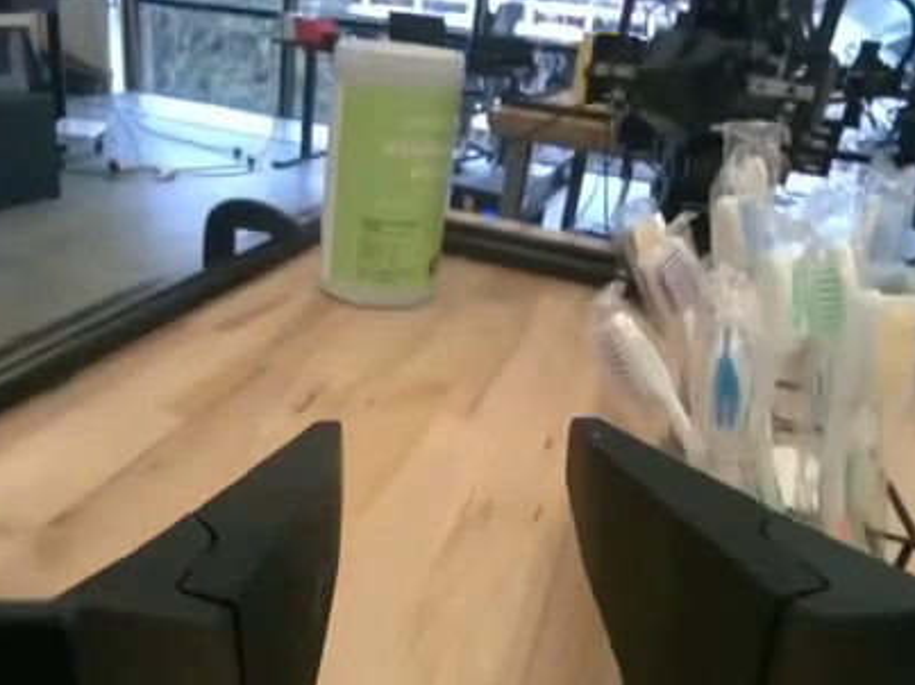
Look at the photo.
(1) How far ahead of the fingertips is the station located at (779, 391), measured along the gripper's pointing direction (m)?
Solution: Around 0.112m
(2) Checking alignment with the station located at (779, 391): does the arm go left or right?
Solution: Right
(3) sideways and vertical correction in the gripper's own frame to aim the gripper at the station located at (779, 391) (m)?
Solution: Right by 0.109m and down by 0.044m
